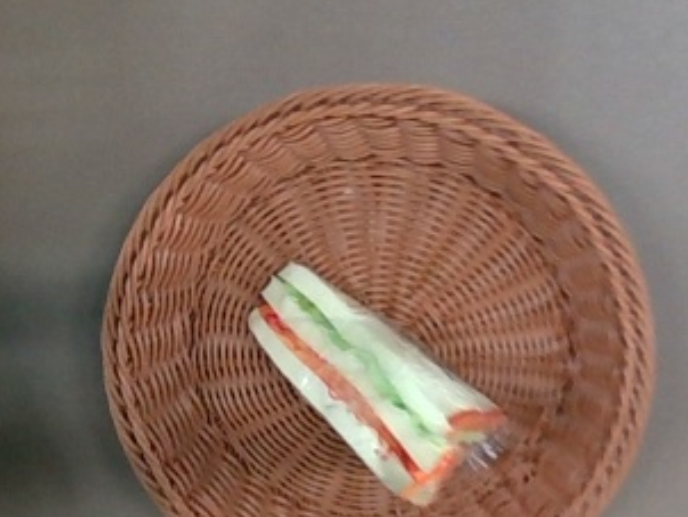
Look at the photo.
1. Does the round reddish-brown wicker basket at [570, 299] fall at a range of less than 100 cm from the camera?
Yes.
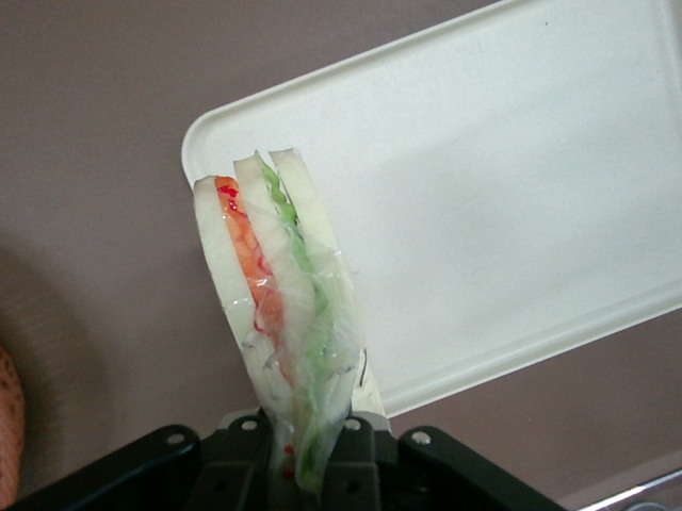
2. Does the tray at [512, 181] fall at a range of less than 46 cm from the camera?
Yes.
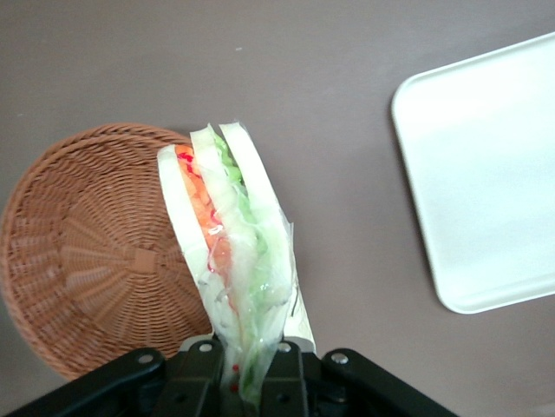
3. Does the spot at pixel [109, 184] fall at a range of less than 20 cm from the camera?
No.
